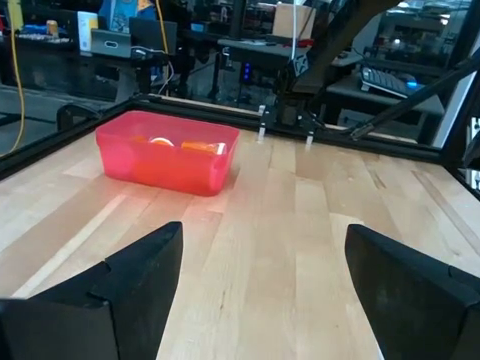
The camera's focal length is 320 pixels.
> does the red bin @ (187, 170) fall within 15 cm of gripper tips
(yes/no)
no
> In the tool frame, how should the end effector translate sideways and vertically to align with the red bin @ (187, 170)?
left: 7.4 cm; down: 7.3 cm
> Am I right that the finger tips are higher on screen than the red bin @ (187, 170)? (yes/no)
no
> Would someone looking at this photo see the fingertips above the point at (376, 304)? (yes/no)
yes
